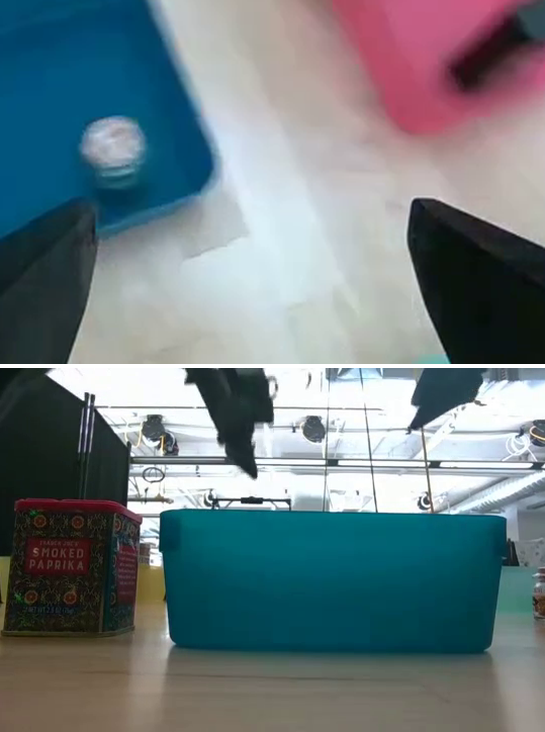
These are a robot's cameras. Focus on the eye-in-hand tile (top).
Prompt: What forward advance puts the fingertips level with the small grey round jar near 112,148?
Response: 0.182 m.

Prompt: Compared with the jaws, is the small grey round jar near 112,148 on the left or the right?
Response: Left.

